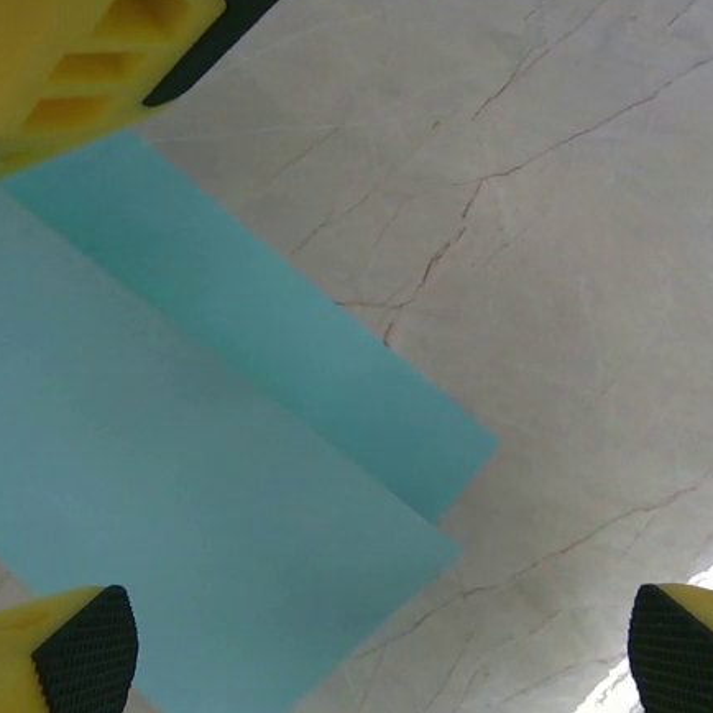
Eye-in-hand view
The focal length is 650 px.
How far in front of the end effector tip, along its axis, is the turquoise paper at [112, 196]? Use inches. Roughly is fine.
3 inches
Does the ray from the fingers go within 2 inches of the turquoise paper at [112, 196]? (Y/N)
N
